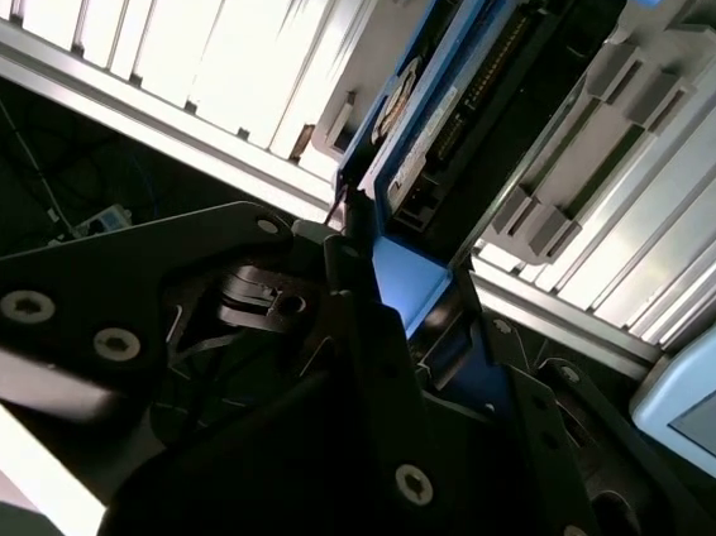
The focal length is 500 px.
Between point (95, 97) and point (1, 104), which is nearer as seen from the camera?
point (95, 97)

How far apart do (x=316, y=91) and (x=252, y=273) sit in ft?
0.89

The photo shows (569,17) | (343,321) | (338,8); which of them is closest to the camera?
(343,321)

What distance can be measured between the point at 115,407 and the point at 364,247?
70 millimetres

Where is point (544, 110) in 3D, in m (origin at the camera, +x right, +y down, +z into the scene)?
(0.045, -0.038, 0.121)

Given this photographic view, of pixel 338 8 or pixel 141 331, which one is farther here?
pixel 338 8

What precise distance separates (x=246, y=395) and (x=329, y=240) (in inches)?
59.02

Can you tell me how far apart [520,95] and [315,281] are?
0.218ft

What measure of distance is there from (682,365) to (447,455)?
42.1 centimetres

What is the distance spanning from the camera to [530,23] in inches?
4.57

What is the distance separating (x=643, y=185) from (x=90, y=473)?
0.41 m

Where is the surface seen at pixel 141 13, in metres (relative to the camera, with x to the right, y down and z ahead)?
(-0.140, -0.165, 0.324)

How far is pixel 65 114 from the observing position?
3.845 ft

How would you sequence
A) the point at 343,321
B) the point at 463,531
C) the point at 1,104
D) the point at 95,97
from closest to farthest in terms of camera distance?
the point at 463,531 < the point at 343,321 < the point at 95,97 < the point at 1,104

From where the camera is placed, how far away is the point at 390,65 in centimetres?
32.9

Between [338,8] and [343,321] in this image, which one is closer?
[343,321]

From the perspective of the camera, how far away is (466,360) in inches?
4.45

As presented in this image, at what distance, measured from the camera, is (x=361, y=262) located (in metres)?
0.11

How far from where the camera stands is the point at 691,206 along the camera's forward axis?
381mm

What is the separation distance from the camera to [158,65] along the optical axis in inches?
13.33

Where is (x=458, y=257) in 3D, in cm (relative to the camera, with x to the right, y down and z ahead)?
(2.7, -0.3, 13.2)

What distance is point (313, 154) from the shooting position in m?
0.37

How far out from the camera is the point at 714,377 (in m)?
0.41
